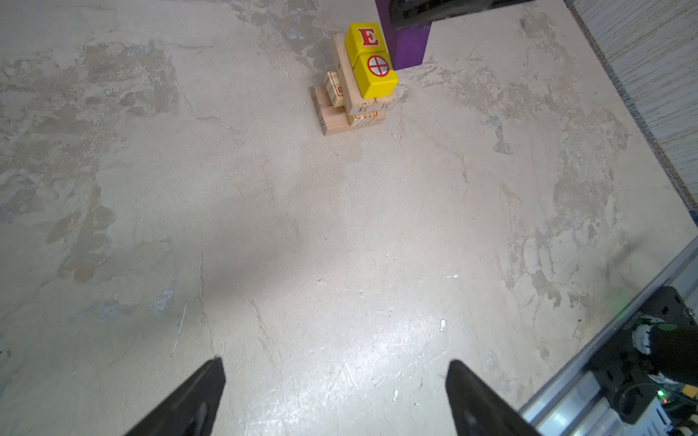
From where the camera is, is pixel x=131, y=390 the more distant one compared to pixel x=393, y=160? Yes or no?

No

Less than 0.17 m from the camera: is that where pixel x=365, y=362 is? Yes or no?

No

what's the real distance pixel x=291, y=317 to pixel x=175, y=336
Tell me briefly.

0.094 m

Can you tell how far pixel x=237, y=84 is from the camera? Tell me briefly.

Maybe 0.264 m.

